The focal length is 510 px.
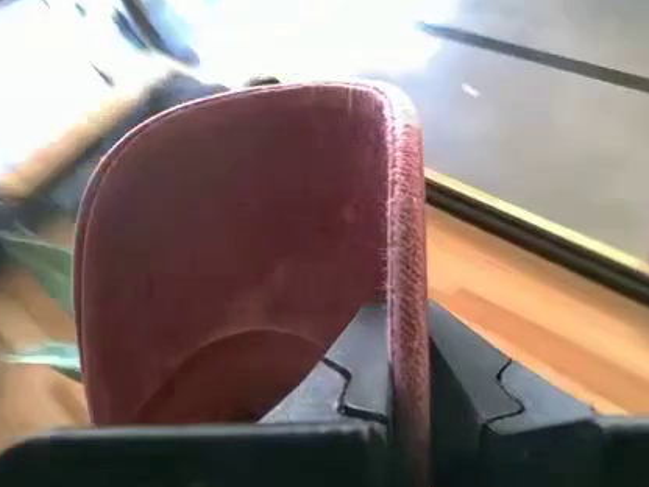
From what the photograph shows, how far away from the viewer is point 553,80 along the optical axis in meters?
1.85

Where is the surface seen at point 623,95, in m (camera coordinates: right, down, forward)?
(1.077, -0.531, 1.722)

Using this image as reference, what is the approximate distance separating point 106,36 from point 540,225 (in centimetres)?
307.1

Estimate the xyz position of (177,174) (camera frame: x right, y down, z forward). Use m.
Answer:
(-0.046, -0.022, 0.163)

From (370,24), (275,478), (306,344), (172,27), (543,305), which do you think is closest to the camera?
(275,478)

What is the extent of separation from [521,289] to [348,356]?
1.448 ft

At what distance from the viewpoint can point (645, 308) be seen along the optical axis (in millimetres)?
430

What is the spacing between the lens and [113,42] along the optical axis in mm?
2882

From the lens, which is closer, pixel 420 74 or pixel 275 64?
pixel 420 74

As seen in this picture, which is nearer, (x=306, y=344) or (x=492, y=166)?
(x=306, y=344)

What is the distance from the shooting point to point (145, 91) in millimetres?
837

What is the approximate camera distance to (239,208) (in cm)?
16.6

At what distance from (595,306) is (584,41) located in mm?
1901

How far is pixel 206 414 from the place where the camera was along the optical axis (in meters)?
0.17

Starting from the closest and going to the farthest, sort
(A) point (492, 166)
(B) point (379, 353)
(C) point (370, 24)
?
(B) point (379, 353), (A) point (492, 166), (C) point (370, 24)

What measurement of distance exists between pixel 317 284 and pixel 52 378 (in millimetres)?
515

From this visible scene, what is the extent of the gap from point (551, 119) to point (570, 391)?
1570 mm

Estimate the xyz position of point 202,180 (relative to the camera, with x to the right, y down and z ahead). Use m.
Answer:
(-0.039, -0.020, 0.164)

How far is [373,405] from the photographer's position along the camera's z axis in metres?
0.06

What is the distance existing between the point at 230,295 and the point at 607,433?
150mm

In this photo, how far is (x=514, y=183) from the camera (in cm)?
162.4

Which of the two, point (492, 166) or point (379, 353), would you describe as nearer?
point (379, 353)

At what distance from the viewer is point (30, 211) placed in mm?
736
